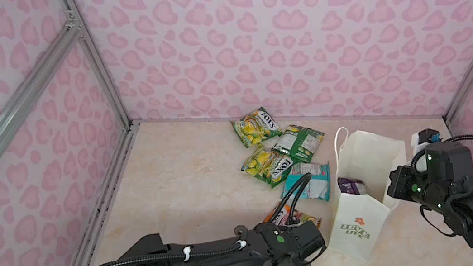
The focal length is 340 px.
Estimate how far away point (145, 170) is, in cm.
109.7
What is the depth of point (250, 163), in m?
1.07
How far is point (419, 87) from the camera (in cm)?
118.1
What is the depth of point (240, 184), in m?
1.06
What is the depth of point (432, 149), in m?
0.57
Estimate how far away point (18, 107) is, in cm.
70.3
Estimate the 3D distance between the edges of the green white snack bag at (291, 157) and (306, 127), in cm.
12.6
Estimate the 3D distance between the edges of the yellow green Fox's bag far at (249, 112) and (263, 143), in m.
0.13
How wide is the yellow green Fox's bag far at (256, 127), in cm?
14.2
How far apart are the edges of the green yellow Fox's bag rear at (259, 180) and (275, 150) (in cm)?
10.7
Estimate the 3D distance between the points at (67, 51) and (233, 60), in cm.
45.7
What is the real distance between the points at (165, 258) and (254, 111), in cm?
80.7
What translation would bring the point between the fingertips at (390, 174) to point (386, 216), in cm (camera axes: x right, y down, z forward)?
-2.9, 8.4, -5.5
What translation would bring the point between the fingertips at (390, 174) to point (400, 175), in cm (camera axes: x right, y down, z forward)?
-1.9, -0.6, -10.7
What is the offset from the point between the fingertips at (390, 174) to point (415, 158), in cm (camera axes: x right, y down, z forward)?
0.0, -4.1, -13.2
